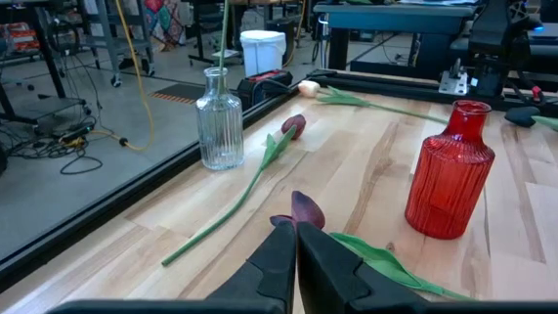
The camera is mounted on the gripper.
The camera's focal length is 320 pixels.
The dark purple tulip closer than 8 centimeters to the fingertips? Nope
How much further along its pointing direction must the tool tip go to reach the level of the red vase? No need to be exact. 17 centimeters
Should the hand be moved left or right to match up with the red vase? Right
